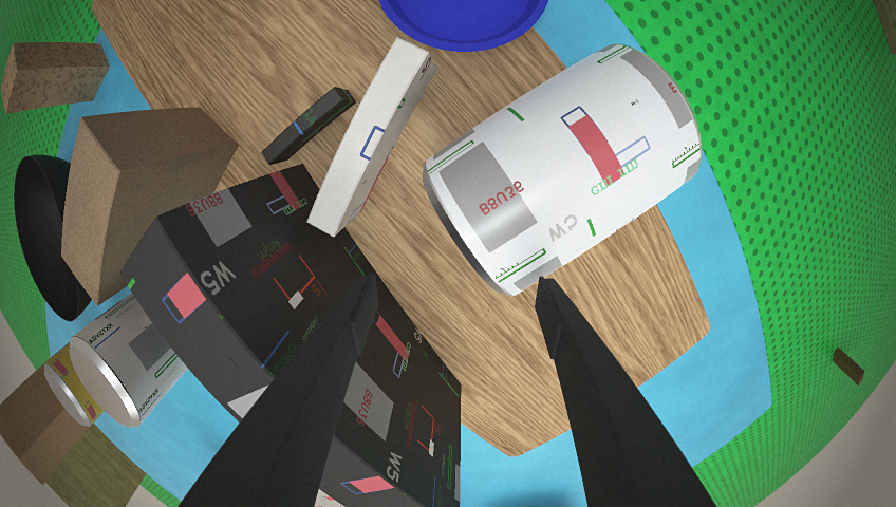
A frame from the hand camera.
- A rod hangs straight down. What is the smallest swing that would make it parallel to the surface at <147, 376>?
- 0 degrees
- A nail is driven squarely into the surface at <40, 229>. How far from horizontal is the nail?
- 23 degrees
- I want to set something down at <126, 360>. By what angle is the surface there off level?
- 90 degrees
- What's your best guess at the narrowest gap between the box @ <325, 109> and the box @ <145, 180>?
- 0.031 metres
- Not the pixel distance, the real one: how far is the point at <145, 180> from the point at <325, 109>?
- 0.097 metres
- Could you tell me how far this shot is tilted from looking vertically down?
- 21 degrees
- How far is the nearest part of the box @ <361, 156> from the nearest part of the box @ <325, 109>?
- 0.016 metres
